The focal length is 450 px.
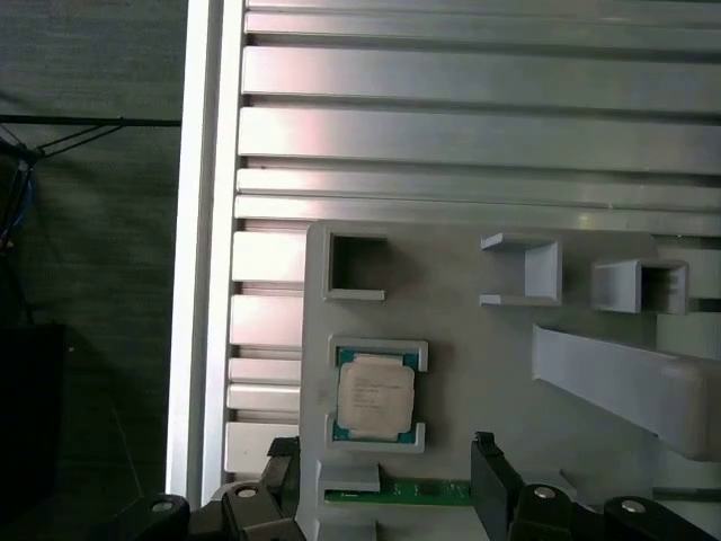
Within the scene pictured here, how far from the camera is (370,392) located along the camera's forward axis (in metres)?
0.257

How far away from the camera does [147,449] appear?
111.8 centimetres

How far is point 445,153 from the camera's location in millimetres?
284

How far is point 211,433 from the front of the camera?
0.280 metres

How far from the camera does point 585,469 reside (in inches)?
10.71

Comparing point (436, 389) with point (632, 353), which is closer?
point (632, 353)

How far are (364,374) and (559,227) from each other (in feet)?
0.504

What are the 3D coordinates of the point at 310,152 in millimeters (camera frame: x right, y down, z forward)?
(-30, -78, 284)

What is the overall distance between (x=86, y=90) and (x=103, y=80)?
0.171ft

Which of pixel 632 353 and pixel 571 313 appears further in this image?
pixel 571 313

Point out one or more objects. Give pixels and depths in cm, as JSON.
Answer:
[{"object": "thin green memory stick", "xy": [423, 490], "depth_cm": 25.6}, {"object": "cpu", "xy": [376, 397], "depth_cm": 25.7}]

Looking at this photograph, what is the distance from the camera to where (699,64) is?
0.285 meters

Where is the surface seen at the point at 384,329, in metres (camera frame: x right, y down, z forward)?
(0.016, 0.033, 0.274)

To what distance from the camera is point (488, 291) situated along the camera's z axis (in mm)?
274

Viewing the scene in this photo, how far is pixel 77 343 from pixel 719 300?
4.207ft

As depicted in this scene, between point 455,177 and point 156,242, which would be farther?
point 156,242

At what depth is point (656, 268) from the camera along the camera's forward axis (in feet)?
0.798

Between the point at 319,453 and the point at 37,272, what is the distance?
1.191 meters
